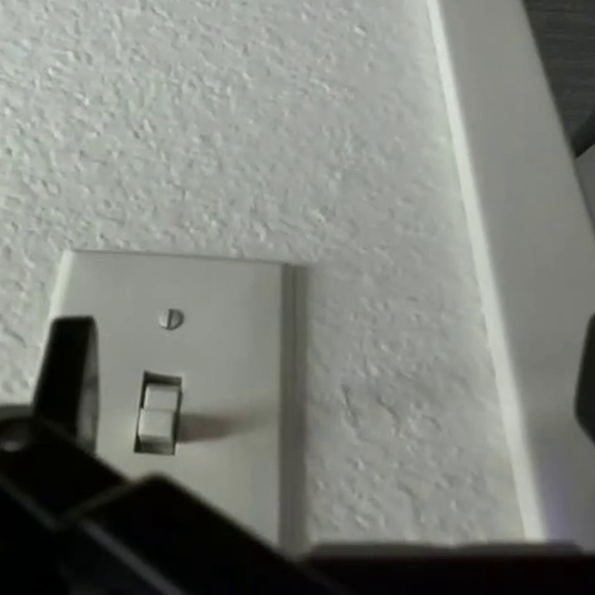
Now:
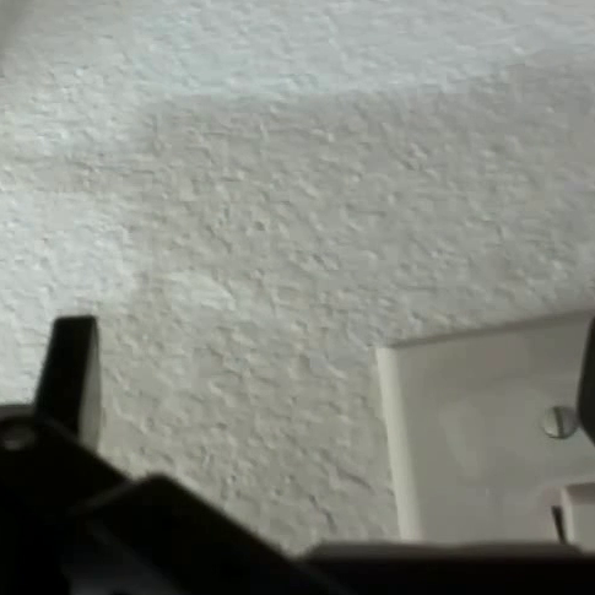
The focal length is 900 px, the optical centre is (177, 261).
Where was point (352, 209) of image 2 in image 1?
[83, 155]
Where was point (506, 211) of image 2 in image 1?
[193, 181]
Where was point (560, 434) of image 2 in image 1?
[168, 326]
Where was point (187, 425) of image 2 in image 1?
out of view
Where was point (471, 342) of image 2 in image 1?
[132, 259]
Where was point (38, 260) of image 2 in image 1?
out of view
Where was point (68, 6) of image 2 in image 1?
out of view
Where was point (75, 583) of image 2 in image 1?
on the gripper
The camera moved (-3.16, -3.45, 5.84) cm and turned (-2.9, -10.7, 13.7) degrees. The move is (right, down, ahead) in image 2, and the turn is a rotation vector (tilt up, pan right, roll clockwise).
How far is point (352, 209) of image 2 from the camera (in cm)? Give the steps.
Same point in image 1: (83, 155)
Lens distortion: small
With the camera's turn undone = (83, 155) rotated by (2.9, 10.7, -13.7) degrees = (222, 115)
Disparity in x = 222 - 352 = -130 px
Pixels from centre = 222 - 177 = 45 px
Depth = (focal length * move right - pixels from centre * move ahead) / disparity = (900 * (-3.16) - 45 * 5.84) / (-130) = (-2844 - 262.8) / (-130) = -3106.8 / (-130) = 23.9 cm
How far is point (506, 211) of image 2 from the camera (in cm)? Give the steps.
Same point in image 1: (193, 181)
Lens distortion: small
With the camera's turn undone = (193, 181) rotated by (2.9, 10.7, -13.7) degrees = (337, 111)
Disparity in x = 337 - 506 = -169 px
Pixels from centre = 337 - 177 = 160 px
Depth = (focal length * move right - pixels from centre * move ahead) / disparity = (900 * (-3.16) - 160 * 5.84) / (-169) = (-2844 - 934.4) / (-169) = -3778.4 / (-169) = 22.4 cm
